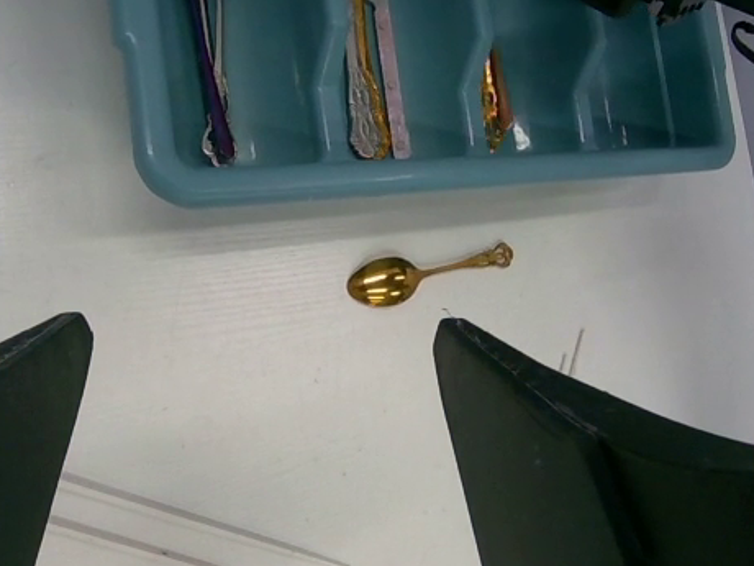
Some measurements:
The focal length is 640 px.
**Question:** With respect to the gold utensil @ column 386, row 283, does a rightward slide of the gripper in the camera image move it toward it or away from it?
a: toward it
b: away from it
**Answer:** a

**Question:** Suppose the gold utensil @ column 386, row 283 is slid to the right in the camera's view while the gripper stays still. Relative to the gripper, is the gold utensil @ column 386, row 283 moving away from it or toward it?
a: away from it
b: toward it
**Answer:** a

